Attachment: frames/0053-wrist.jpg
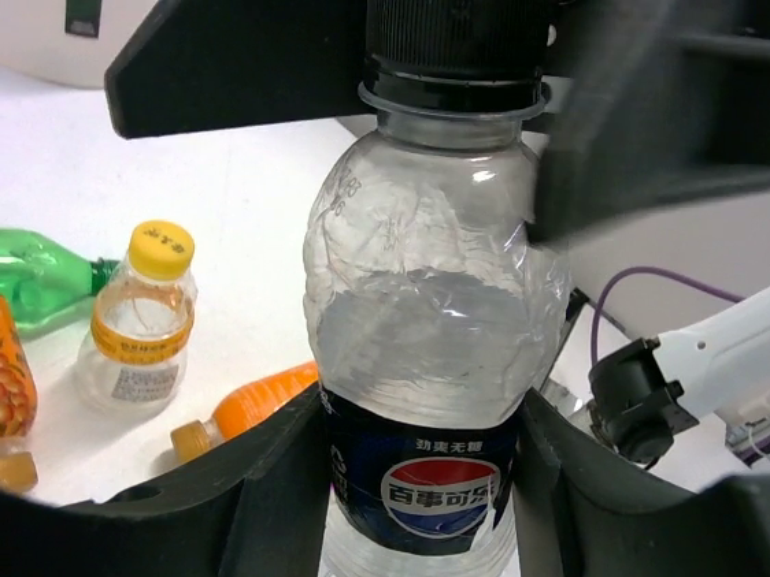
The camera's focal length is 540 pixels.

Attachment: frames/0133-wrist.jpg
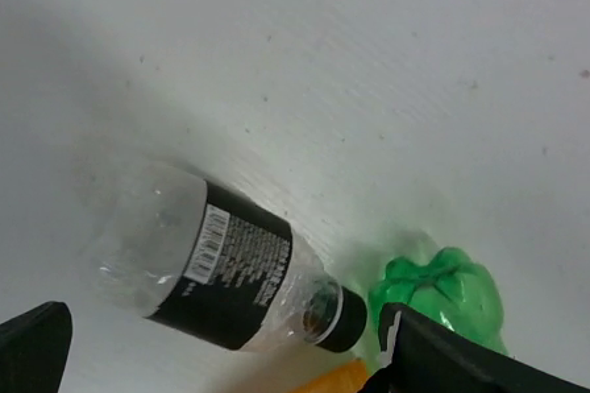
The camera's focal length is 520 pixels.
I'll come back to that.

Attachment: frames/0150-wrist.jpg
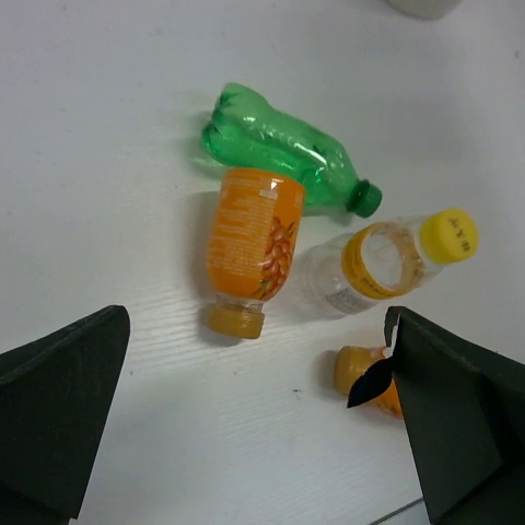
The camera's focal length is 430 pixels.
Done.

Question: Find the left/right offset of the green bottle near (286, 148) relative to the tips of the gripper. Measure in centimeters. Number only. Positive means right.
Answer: 1.7

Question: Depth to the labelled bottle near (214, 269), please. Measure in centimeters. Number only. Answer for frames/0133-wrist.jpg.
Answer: 19.6

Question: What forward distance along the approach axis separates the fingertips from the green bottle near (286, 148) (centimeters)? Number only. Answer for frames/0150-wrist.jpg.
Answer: 19.9

